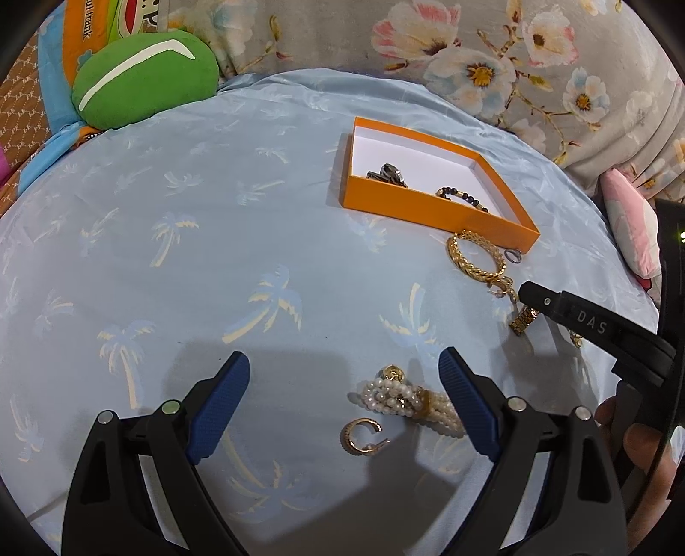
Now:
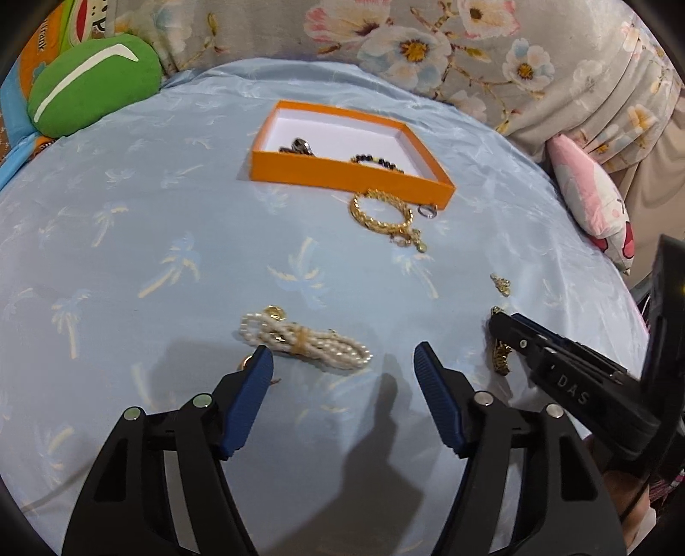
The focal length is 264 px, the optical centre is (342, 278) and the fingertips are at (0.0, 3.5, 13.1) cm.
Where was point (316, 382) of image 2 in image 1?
[435, 446]
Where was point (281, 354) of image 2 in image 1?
[402, 419]
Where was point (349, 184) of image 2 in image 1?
[442, 221]
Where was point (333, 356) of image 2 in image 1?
[453, 419]
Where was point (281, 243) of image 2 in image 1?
[387, 288]
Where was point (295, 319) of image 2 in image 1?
[417, 381]
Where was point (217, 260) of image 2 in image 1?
[320, 304]
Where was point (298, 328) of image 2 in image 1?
[423, 392]
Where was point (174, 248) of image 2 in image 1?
[265, 283]
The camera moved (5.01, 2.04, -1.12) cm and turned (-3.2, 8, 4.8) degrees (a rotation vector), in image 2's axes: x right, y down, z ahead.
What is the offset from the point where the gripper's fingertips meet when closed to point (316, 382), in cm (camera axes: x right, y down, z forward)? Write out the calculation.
Match in image 1: (435, 446)
Lens distortion: too large to triangulate
Depth by eye ≈ 12.6 cm
Right of the camera ≈ -1.3 cm
Down from the camera ≈ 5.3 cm
Offset = (right, down, depth) − fingertips = (-1.3, 5.3, 12.6) − (0.0, 3.5, 13.1) = (-1.3, 1.8, -0.5) cm
If I closed now, would that point be between the fingertips? maybe
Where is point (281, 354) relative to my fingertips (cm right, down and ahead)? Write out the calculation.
Match in image 1: (402, 419)
Lens distortion: too large to triangulate
Depth by eye ≈ 13.2 cm
Right of the camera ≈ -3.2 cm
Down from the camera ≈ 4.0 cm
Offset = (right, down, depth) − fingertips = (-3.2, 4.0, 13.2) − (0.0, 3.5, 13.1) = (-3.2, 0.5, 0.1) cm
If I closed now, would that point be between the fingertips? maybe
